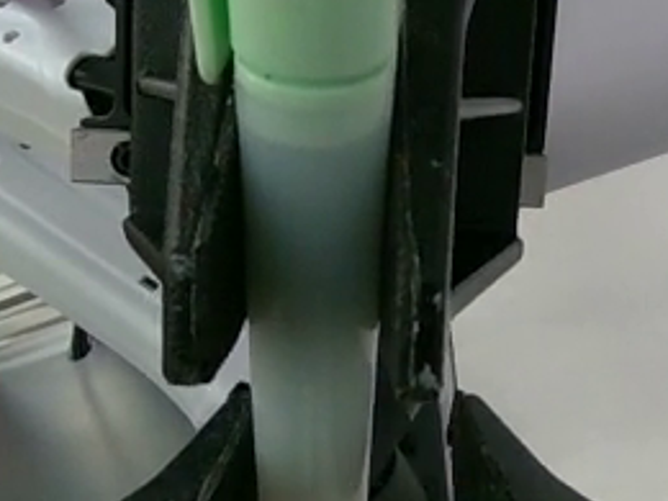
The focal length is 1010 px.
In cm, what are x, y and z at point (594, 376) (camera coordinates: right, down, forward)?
(14.8, 7.1, 56.4)

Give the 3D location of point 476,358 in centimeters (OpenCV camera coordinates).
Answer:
(8.8, 6.6, 61.3)

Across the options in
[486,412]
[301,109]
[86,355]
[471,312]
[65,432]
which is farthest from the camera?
[86,355]

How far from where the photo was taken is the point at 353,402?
0.353ft

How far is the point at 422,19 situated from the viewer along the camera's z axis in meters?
0.102

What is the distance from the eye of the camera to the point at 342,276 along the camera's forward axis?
9.5 centimetres

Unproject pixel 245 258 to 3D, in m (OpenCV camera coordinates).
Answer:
(-0.008, 0.001, 0.096)

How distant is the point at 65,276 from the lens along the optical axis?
1.440 feet

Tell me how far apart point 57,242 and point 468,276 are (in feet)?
1.059

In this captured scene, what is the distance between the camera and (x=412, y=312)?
86 mm

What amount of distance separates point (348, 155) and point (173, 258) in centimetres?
1.8

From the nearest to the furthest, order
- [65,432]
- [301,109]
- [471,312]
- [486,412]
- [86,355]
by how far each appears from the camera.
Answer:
[301,109] → [486,412] → [471,312] → [65,432] → [86,355]

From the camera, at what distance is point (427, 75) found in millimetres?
97

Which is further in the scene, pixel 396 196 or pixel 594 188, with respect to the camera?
pixel 594 188

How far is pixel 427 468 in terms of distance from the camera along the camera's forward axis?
0.553 meters

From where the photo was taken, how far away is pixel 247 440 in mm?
125

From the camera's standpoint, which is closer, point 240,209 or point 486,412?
point 240,209

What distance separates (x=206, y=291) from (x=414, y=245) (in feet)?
0.061

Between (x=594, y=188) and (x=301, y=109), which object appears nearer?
(x=301, y=109)

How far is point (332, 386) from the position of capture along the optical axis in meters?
0.105

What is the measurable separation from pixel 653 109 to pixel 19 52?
529 millimetres

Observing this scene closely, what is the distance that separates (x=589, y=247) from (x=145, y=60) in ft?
1.731

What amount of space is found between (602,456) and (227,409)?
42.5 cm
